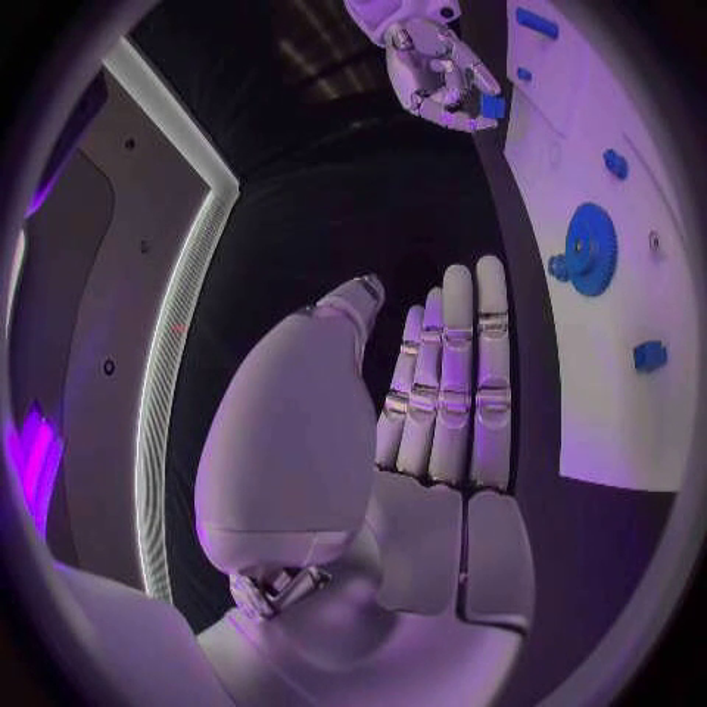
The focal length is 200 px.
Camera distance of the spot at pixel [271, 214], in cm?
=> 105.0
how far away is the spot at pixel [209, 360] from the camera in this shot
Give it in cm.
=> 86.6
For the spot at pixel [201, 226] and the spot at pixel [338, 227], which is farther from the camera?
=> spot at pixel [201, 226]
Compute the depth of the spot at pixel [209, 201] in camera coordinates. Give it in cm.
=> 111.7
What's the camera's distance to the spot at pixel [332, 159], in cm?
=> 102.1
